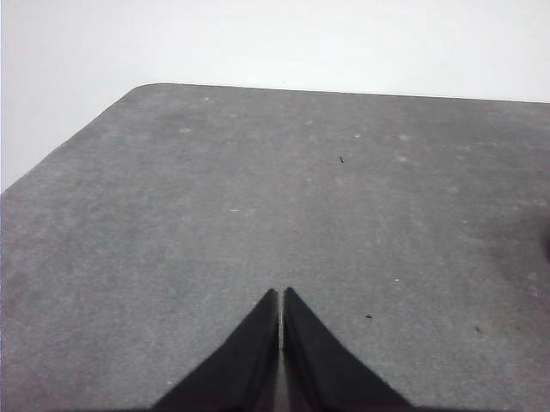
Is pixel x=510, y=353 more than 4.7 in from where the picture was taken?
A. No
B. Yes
B.
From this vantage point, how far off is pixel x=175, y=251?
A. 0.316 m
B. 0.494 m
A.
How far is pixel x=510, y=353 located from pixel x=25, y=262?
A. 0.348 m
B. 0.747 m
A.
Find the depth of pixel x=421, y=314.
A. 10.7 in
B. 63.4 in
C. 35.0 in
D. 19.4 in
A.
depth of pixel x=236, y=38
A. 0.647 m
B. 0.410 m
A.
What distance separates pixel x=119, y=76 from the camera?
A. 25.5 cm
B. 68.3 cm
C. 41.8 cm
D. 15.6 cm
B.
